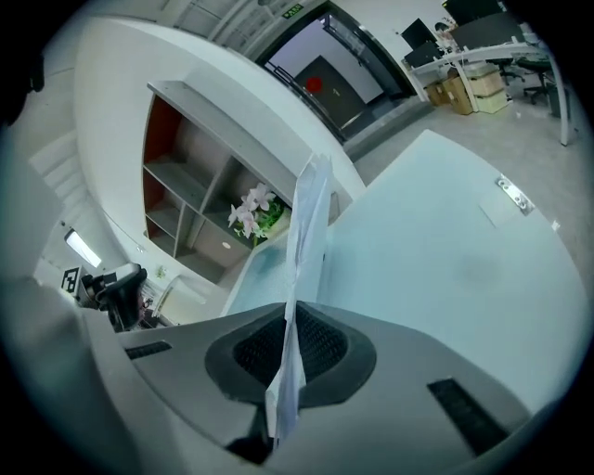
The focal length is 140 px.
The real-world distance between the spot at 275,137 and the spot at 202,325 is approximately 42.6 cm.
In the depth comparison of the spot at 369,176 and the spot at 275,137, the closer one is the spot at 275,137.
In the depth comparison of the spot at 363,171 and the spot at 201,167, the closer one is the spot at 201,167.
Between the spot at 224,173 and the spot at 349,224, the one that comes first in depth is the spot at 349,224.
